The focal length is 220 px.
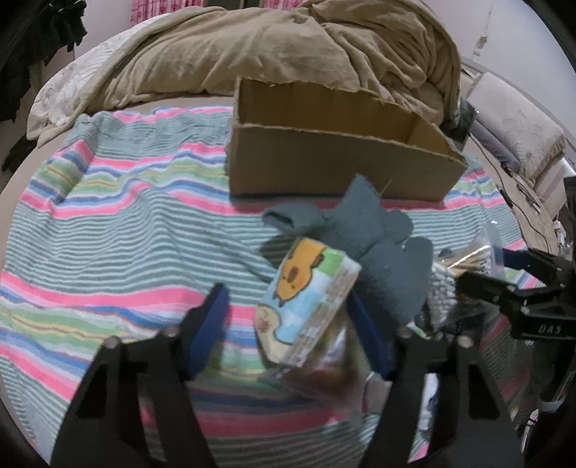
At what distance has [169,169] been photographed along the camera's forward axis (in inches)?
7.43

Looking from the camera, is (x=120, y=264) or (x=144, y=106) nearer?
(x=120, y=264)

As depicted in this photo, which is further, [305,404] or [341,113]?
[341,113]

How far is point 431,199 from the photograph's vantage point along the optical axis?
22.6 cm

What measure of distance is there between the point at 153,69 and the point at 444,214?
1.847 feet

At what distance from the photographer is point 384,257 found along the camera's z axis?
0.126 meters

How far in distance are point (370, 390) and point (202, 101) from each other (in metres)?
0.493

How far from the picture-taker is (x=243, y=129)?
0.127 metres

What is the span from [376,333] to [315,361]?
1.87 inches

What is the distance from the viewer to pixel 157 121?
23.4 cm

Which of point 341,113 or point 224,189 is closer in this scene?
point 224,189

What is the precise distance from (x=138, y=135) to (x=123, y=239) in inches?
7.16

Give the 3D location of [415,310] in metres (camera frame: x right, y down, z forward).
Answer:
(0.080, 0.048, 0.115)

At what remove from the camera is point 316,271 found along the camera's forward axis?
10.1 centimetres

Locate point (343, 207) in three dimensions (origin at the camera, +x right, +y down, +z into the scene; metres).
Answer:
(0.035, -0.016, 0.131)

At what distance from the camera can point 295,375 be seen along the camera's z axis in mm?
102

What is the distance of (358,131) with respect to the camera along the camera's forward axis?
26.3 centimetres
